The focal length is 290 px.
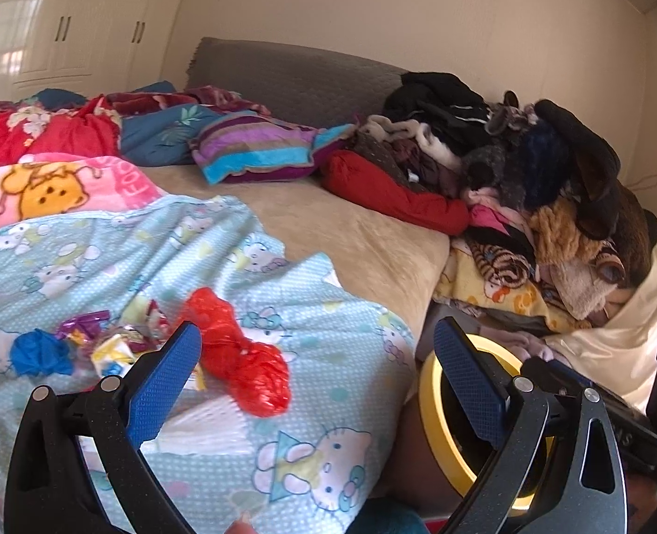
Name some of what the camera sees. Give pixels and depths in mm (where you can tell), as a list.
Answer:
- blue scrap [37, 357]
- light blue Hello Kitty blanket [324, 419]: 254 mm
- beige mattress [360, 233]: 685 mm
- crumpled red plastic bag [239, 354]: 245 mm

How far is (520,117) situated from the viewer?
74.5 centimetres

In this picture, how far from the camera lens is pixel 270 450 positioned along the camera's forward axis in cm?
20.8

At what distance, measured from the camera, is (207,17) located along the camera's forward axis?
1.625 m

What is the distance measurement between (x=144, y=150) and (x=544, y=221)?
121.1 centimetres

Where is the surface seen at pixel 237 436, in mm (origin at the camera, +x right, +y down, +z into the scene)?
(-68, 134, 187)

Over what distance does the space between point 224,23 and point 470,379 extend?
269.3cm

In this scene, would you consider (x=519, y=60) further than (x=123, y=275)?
Yes

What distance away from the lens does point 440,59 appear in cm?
125.5

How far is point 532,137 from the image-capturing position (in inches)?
27.20

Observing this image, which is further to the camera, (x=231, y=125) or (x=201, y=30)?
(x=201, y=30)

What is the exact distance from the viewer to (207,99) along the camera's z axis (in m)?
1.095

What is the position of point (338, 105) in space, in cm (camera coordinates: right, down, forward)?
(6.3, -87.4, 138.3)

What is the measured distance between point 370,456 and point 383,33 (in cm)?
195.5

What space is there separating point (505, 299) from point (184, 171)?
3.492 ft

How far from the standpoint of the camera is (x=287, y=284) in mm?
388

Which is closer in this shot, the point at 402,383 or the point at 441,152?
the point at 402,383

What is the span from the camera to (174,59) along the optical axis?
6.286 ft
